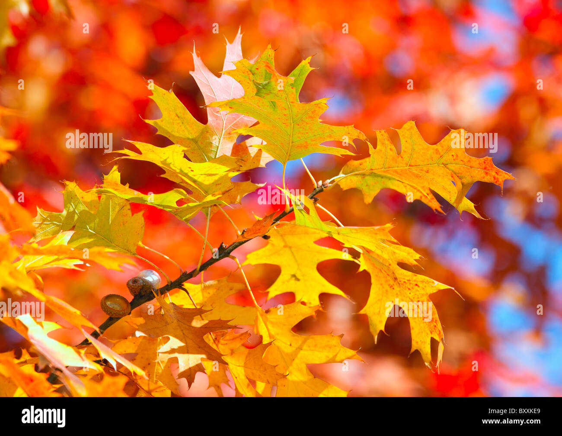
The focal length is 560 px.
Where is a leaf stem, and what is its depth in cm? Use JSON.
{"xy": [205, 238], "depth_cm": 34.5}
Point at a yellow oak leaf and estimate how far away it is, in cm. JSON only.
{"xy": [421, 170], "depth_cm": 34.8}
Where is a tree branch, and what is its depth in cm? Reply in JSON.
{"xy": [189, 274], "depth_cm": 33.0}
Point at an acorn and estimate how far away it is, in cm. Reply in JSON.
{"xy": [144, 282], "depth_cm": 32.5}
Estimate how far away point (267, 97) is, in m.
0.31
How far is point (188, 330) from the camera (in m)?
0.32
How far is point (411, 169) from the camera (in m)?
0.35
